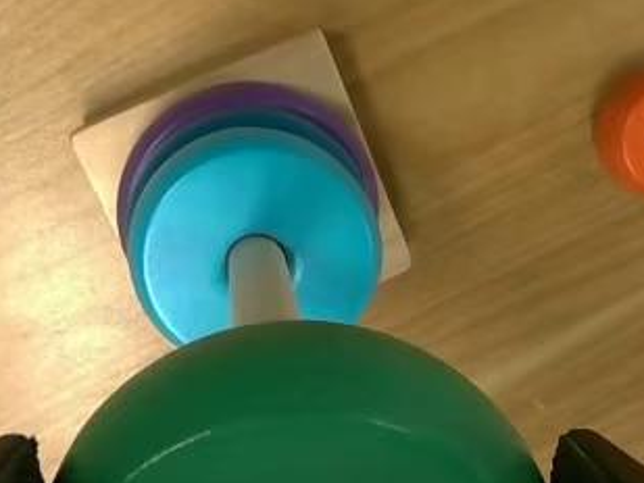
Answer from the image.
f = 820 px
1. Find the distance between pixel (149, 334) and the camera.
about 28.7 centimetres
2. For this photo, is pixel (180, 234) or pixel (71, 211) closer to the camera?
pixel (180, 234)
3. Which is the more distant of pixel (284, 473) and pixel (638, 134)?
pixel (638, 134)
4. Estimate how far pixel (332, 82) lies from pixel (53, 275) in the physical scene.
about 11.6 centimetres
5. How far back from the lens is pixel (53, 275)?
about 27.6 centimetres
